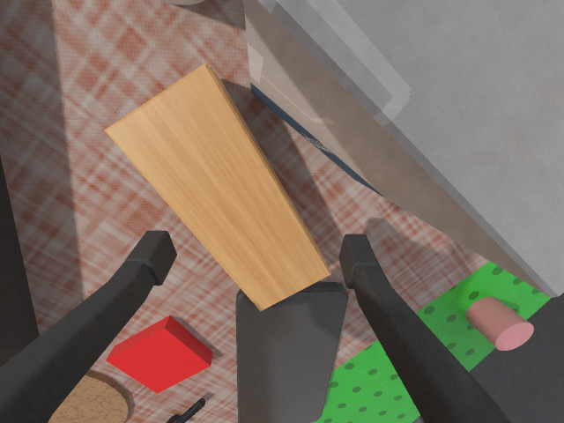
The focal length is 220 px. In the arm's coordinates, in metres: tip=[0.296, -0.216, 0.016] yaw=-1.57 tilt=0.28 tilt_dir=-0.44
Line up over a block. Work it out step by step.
Block: at (222, 186)
Where the gripper would land: (256, 217)
Offset right in the image ≈ -0.013 m
Offset up in the image ≈ 0.027 m
Image right, in the arm's axes = (cos(yaw), sin(yaw)) = (cos(-1.57), sin(-1.57)) = (0.001, -1.000)
Image up, in the arm's axes = (-sin(yaw), cos(yaw)) = (1.000, 0.001)
Move = offset right · image right + offset up · image up = -0.013 · (0.001, -1.000) + 0.027 · (1.000, 0.001) = (0.027, 0.013) m
Target = tip + move = (0.296, -0.216) + (0.027, 0.013) = (0.323, -0.203) m
Distance to move = √(0.027² + 0.013²) = 0.030 m
Lined up already (within 0.02 m)? 0.030 ≥ 0.02, so no
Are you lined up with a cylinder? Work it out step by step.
Cylinder: at (499, 323)
Where the gripper would land: (256, 217)
Offset right in the image ≈ 0.172 m
Offset up in the image ≈ -0.083 m
Image right, in the arm's axes = (cos(yaw), sin(yaw)) = (cos(-1.57), sin(-1.57)) = (0.001, -1.000)
Image up, in the arm's axes = (-sin(yaw), cos(yaw)) = (1.000, 0.001)
Move = offset right · image right + offset up · image up = 0.172 · (0.001, -1.000) + (-0.083) · (1.000, 0.001) = (-0.083, -0.172) m
Target = tip + move = (0.296, -0.216) + (-0.083, -0.172) = (0.213, -0.388) m
Distance to move = √((-0.083)² + (-0.172)²) = 0.191 m
Lined up (within 0.02 m)? 0.191 ≥ 0.02, so no
